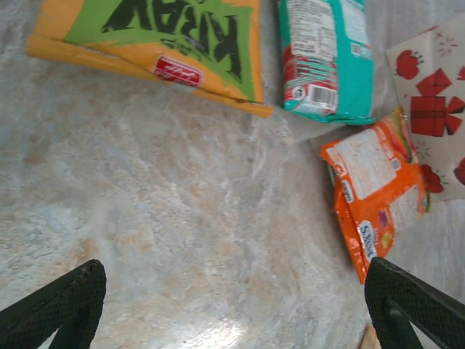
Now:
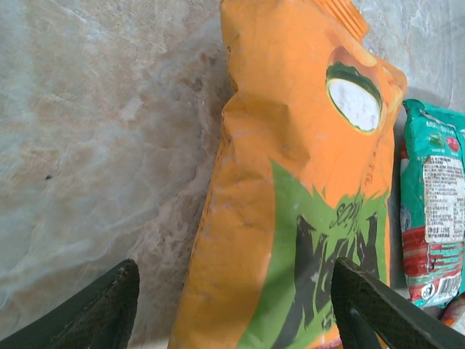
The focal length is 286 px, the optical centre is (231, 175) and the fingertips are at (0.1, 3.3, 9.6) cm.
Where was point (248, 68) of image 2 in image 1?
out of view
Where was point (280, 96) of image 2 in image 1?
out of view
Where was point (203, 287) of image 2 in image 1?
out of view
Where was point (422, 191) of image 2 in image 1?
[288, 18]
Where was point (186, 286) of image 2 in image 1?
out of view
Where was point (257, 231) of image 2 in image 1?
out of view
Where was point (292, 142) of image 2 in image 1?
out of view
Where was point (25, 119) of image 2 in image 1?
out of view
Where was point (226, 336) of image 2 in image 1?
[62, 8]
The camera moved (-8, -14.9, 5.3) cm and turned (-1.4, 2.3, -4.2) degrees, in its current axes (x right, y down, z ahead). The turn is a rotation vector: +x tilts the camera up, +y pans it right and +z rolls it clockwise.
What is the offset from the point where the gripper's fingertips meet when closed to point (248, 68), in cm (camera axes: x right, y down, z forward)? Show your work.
Same point in image 1: out of view, so can't triangulate
Depth ≈ 8.6 cm
Right of the camera = (x − centre x) × depth / focal length = (248 − 231) × 8.6 / 286 = 0.5 cm
Down from the camera = (y − centre y) × depth / focal length = (68 − 175) × 8.6 / 286 = -3.2 cm
From the fingertips = (right, down, depth) − fingertips = (0.5, -3.2, 8.6) − (0.1, 3.3, 9.6) = (0.4, -6.5, -1.0) cm
Between the fingers? no
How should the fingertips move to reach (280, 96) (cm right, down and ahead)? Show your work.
Same point in image 1: out of view, so can't triangulate
Depth ≈ 8.6 cm
Right of the camera = (x − centre x) × depth / focal length = (280 − 231) × 8.6 / 286 = 1.5 cm
Down from the camera = (y − centre y) × depth / focal length = (96 − 175) × 8.6 / 286 = -2.4 cm
From the fingertips = (right, down, depth) − fingertips = (1.5, -2.4, 8.6) − (0.1, 3.3, 9.6) = (1.4, -5.7, -1.0) cm
Between the fingers? no
